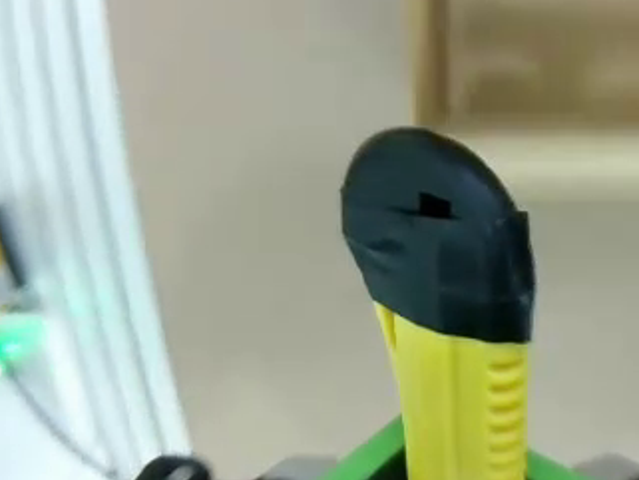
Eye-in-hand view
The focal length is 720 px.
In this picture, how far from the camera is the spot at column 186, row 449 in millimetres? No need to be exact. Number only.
590
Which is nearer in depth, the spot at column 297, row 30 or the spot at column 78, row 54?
spot at column 297, row 30
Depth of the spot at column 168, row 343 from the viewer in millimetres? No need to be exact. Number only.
382
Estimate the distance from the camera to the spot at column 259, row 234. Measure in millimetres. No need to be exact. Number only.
343
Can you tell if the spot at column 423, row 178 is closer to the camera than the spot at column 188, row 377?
Yes
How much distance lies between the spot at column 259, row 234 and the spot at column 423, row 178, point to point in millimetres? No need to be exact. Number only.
251
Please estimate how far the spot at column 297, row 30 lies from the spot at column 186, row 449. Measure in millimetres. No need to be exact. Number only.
408
